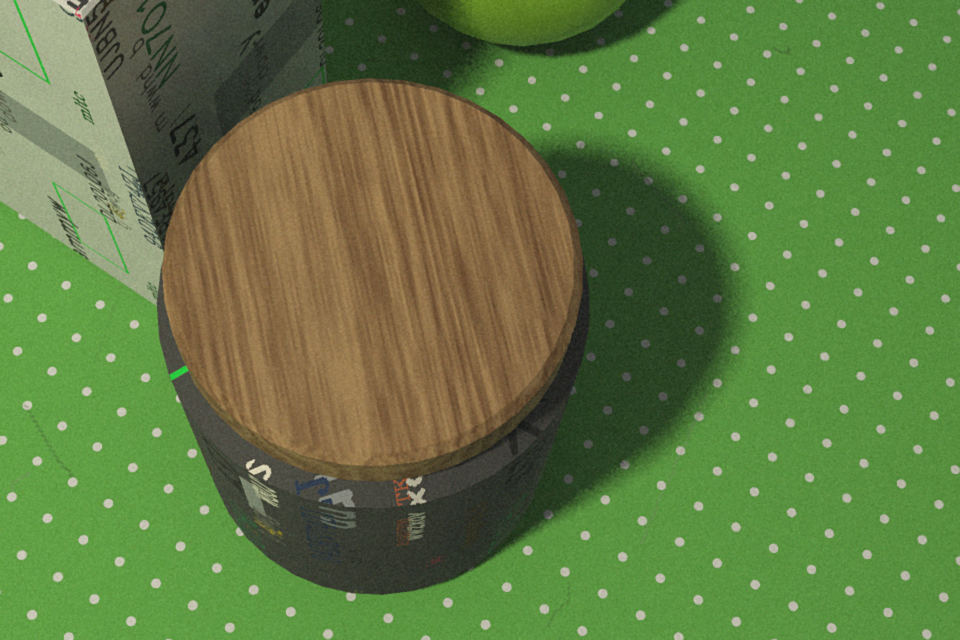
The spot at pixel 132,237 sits 368 millimeters from the camera.
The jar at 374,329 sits 291 millimeters from the camera.
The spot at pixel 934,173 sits 440 millimeters from the camera.
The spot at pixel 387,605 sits 387 millimeters from the camera.
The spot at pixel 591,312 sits 419 millimeters from the camera.
